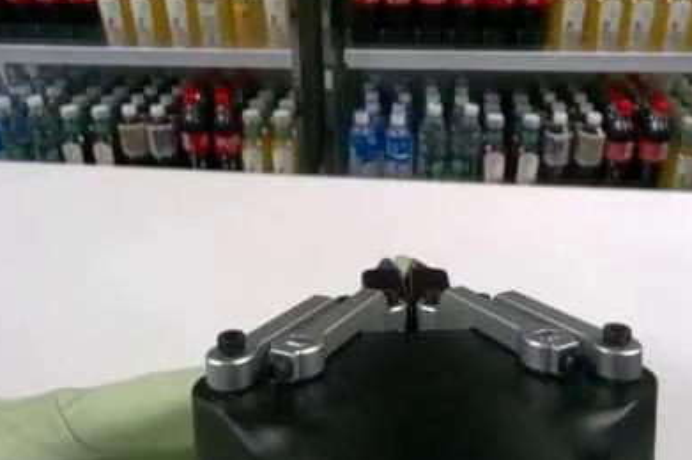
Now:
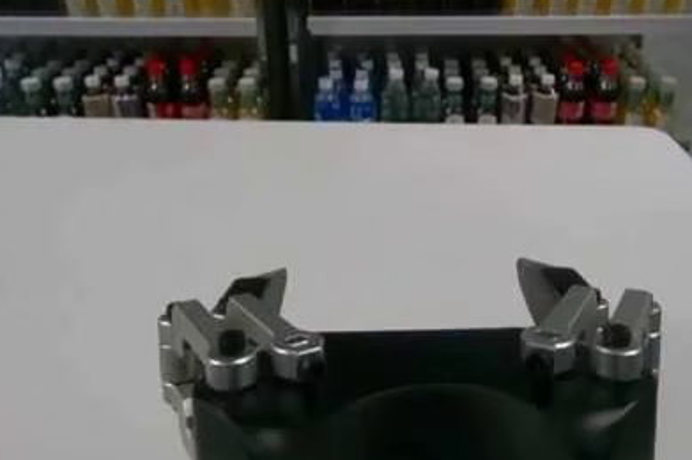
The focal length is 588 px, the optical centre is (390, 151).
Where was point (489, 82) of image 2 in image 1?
[532, 119]
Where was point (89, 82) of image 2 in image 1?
[126, 110]
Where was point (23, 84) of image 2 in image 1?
[63, 111]
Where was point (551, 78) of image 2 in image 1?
[597, 117]
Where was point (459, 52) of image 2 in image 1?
[500, 85]
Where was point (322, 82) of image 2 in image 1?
[358, 115]
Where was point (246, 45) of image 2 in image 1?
[282, 76]
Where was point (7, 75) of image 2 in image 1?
[48, 102]
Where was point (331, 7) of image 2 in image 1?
[369, 40]
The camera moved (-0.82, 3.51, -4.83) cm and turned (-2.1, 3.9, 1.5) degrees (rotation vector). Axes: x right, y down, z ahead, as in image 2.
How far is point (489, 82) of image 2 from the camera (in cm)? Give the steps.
Same point in image 1: (532, 119)
Lens distortion: small
With the camera's turn undone = (532, 119) rotated by (2.1, -3.9, -1.5) degrees = (489, 95)
Disparity in y = 95 − 82 = 13 px
Pixels from centre = 95 − 151 = -56 px
Depth = (focal length × move down − pixels from centre × move ahead) ÷ disparity = (588 × 3.51 − (-56) × (-4.83)) ÷ 13 = (2063.88 − 270.48) ÷ 13 = 1793.4 ÷ 13 = 138.0 cm
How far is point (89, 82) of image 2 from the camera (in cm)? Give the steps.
Same point in image 1: (126, 110)
Lens distortion: small
With the camera's turn undone = (126, 110) rotated by (2.1, -3.9, -1.5) degrees = (74, 94)
Disparity in x = 74 − 89 = -15 px
Pixels from centre = 74 − 390 = -316 px
Depth = (focal length × move right − pixels from centre × move ahead) ÷ disparity = (588 × (-0.82) − (-316) × (-4.83)) ÷ (-15) = (-482.16 − 1526.28) ÷ (-15) = -2008.44 ÷ (-15) = 133.9 cm
